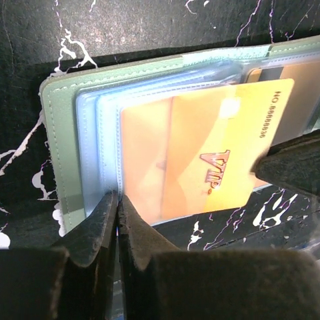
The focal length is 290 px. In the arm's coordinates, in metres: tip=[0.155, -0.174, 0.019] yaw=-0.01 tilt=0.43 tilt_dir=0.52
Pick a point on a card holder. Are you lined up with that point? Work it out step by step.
Card holder: pixel (61, 133)
Spot straight below the gripper: (111, 189)
Error right in the image ≈ -0.023 m
Error up in the image ≈ 0.044 m
Image right, in the arm's axes = (cos(yaw), sin(yaw)) = (cos(-0.01), sin(-0.01)) = (1.000, -0.010)
Image up, in the arm's axes = (-sin(yaw), cos(yaw)) = (0.010, 1.000)
Move = error right * image right + error up * image up = -0.023 * (1.000, -0.010) + 0.044 * (0.010, 1.000) = (-0.023, 0.044) m
Goal = tip + move = (0.155, -0.174) + (-0.023, 0.044) = (0.132, -0.130) m
Distance to move = sqrt((-0.023)^2 + 0.044^2) = 0.050 m
Lined up (within 0.02 m)? 0.050 >= 0.02, so no
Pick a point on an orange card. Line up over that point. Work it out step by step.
Orange card: pixel (203, 153)
Spot straight below the gripper: (111, 189)
Error right in the image ≈ 0.042 m
Error up in the image ≈ 0.023 m
Image right, in the arm's axes = (cos(yaw), sin(yaw)) = (cos(-0.01), sin(-0.01)) = (1.000, -0.010)
Image up, in the arm's axes = (-sin(yaw), cos(yaw)) = (0.010, 1.000)
Move = error right * image right + error up * image up = 0.042 * (1.000, -0.010) + 0.023 * (0.010, 1.000) = (0.042, 0.023) m
Goal = tip + move = (0.155, -0.174) + (0.042, 0.023) = (0.197, -0.151) m
Distance to move = sqrt(0.042^2 + 0.023^2) = 0.048 m
Already lined up (within 0.02 m)? 0.048 >= 0.02, so no
